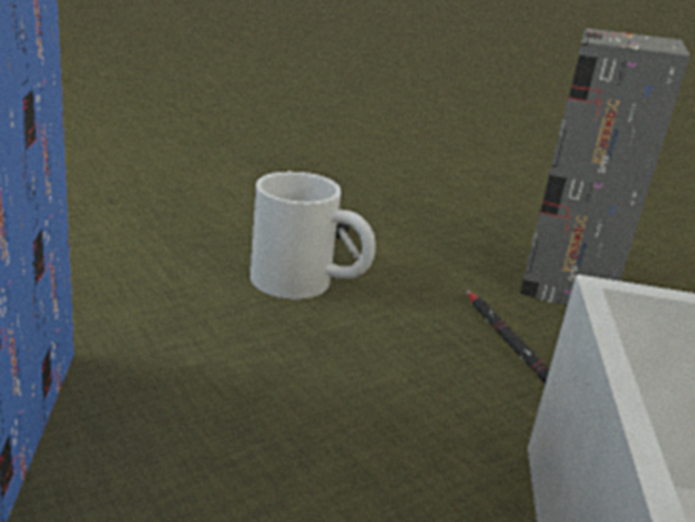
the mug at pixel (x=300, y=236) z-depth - 575 millimetres
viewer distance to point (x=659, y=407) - 438 millimetres
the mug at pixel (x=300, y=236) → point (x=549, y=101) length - 843 millimetres
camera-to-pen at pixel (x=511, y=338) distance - 572 millimetres
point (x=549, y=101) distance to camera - 1290 millimetres
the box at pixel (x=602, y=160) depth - 589 millimetres
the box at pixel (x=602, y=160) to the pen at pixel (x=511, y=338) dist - 153 millimetres
